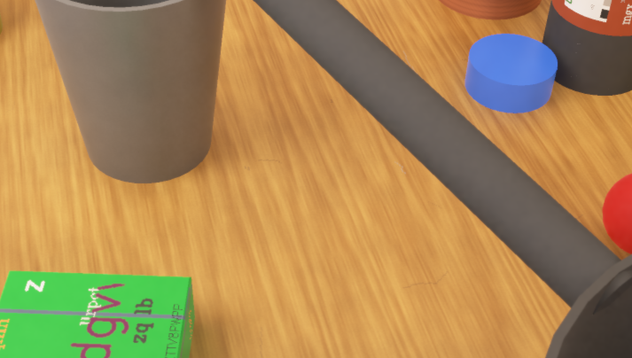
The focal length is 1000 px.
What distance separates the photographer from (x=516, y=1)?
0.604 meters

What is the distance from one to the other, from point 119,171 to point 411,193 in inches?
5.69

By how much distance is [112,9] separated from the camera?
0.412 meters

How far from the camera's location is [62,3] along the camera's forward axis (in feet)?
1.360

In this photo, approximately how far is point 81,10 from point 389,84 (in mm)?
145

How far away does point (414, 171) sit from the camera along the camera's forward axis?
0.507 meters

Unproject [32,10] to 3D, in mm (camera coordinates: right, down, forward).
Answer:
(-173, -103, 606)

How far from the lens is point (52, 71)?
0.561m

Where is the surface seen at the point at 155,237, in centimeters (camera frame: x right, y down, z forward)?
(-7.5, 2.8, 46.8)

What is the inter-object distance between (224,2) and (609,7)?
8.06 inches

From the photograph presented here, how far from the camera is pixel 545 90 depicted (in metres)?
0.541

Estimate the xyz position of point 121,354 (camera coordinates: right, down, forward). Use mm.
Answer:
(-75, 67, 385)

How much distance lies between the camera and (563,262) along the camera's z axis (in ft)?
1.016

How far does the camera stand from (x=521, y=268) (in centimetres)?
46.1

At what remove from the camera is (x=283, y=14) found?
1.210 ft

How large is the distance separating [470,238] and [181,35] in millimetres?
164

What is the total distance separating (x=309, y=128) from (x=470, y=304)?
13.9 centimetres
